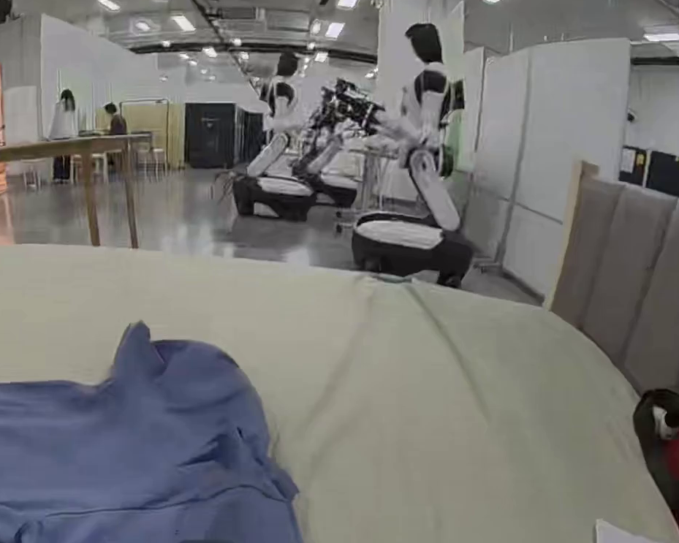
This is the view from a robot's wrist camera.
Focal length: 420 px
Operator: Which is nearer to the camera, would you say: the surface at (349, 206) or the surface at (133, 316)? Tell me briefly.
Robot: The closer one is the surface at (133, 316).
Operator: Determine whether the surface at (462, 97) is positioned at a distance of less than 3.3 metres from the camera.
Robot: yes
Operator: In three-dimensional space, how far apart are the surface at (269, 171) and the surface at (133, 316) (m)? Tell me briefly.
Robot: About 3.67 metres, straight-line.
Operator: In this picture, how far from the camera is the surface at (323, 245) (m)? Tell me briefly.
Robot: About 3.19 metres.
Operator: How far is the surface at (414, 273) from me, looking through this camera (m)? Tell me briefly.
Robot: Its depth is about 2.43 metres.
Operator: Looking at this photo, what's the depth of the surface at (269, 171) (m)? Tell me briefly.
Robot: Depth: 4.09 metres.
